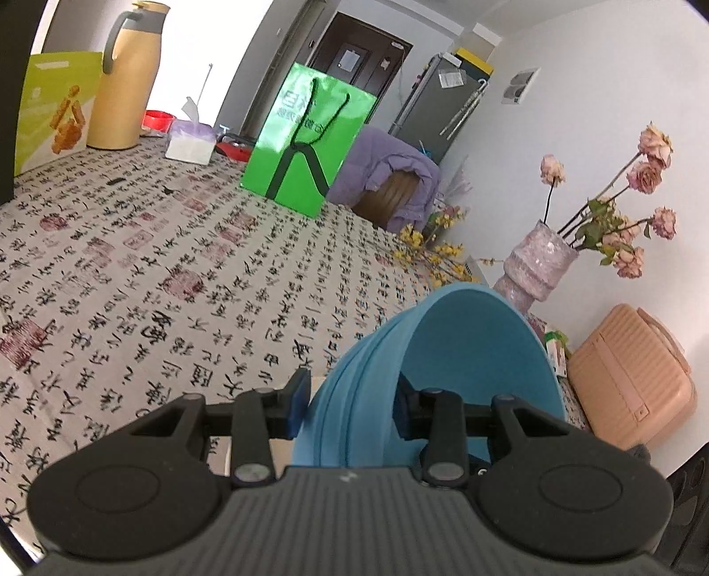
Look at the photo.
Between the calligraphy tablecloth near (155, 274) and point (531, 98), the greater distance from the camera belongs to point (531, 98).
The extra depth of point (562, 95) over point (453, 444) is 1281 millimeters.
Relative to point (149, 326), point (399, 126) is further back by 2635 millimeters.
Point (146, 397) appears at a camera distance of 229 millimeters.
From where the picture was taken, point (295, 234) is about 579 millimeters away.
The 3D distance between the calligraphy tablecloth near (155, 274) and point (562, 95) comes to 2088 millimeters.
